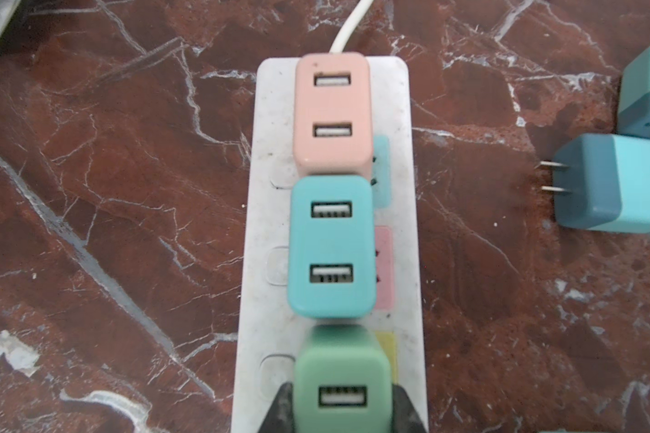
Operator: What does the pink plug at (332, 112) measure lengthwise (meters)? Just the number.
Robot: 0.041
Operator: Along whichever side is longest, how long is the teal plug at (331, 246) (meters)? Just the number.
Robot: 0.040
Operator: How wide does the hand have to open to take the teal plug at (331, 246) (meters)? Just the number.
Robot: 0.025
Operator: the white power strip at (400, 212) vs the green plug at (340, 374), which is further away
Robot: white power strip
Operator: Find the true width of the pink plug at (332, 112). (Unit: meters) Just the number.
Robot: 0.025
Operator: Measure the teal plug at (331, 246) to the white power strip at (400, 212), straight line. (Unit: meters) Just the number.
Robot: 0.060
